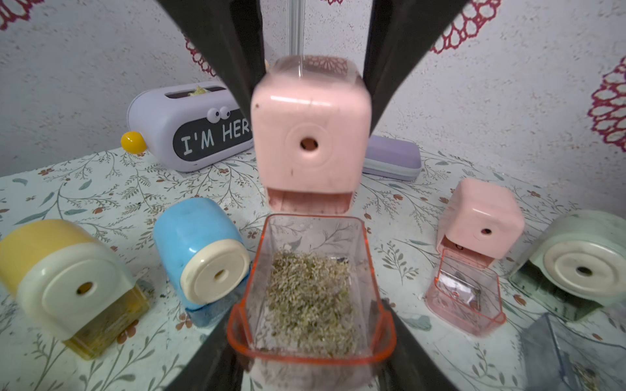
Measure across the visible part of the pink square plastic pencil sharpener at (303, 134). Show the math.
Real size ~ 5.0 cm
Edges: (253, 133), (368, 136)
Size in pixels = sqrt((368 - 253)**2 + (136 - 133)**2) = 115 px
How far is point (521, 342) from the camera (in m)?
0.197
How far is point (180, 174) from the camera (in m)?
0.358
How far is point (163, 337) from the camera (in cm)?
18.0
